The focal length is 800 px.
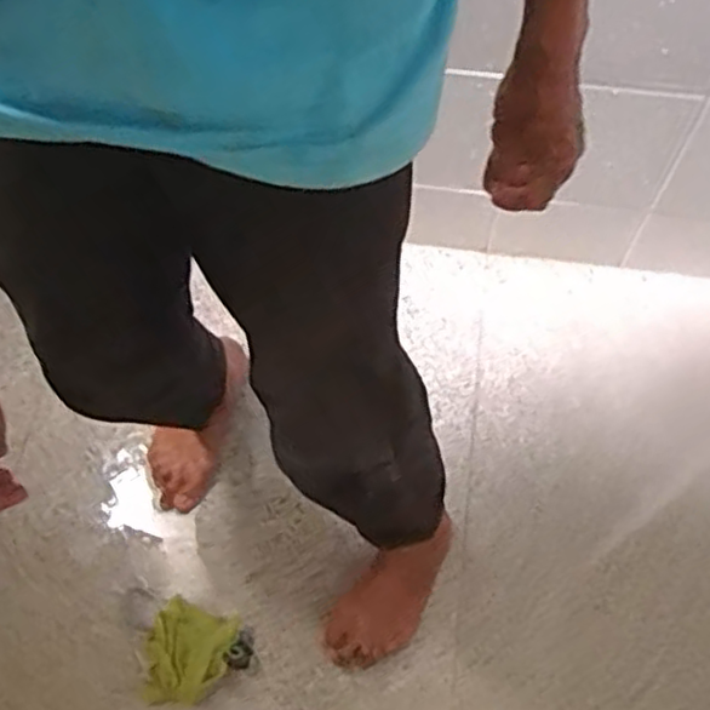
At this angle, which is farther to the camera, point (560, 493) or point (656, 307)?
point (656, 307)

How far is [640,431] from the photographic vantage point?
1096 millimetres

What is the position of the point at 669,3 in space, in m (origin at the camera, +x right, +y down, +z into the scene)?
(0.318, -0.355, 0.826)

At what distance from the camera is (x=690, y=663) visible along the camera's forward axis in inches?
36.78

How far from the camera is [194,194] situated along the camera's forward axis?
21.41 inches

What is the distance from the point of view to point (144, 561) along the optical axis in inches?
39.46

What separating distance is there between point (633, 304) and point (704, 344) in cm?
11.7

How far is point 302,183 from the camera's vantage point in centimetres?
45.1

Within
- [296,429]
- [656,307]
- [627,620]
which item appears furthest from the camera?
[656,307]

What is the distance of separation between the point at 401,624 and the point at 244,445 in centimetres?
31.9

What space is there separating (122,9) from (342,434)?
329mm

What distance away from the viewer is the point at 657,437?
109.4cm

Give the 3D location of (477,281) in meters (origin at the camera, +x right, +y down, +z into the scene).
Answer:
(0.184, -0.107, 1.199)

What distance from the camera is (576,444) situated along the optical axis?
1.07 meters

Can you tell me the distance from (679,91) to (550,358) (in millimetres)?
386

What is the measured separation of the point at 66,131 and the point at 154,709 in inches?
28.09

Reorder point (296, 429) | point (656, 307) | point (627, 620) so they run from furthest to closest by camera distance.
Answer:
point (656, 307) → point (627, 620) → point (296, 429)

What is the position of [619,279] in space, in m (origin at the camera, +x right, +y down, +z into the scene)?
(0.401, -0.112, 1.218)

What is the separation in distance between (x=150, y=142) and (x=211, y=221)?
117 millimetres

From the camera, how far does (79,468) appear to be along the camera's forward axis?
105.6 centimetres

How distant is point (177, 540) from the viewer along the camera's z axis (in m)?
1.02
